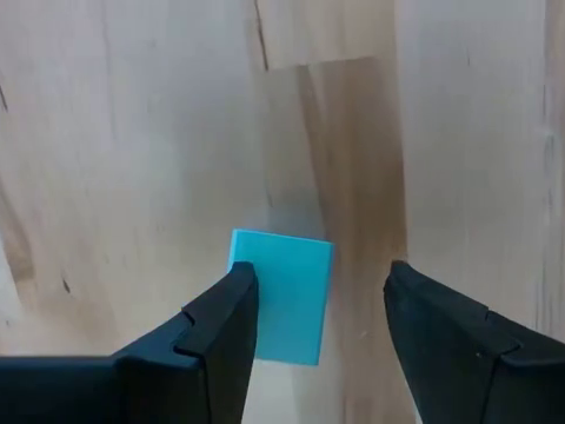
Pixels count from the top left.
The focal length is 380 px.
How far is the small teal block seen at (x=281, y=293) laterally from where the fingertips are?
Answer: left by 1.1 cm
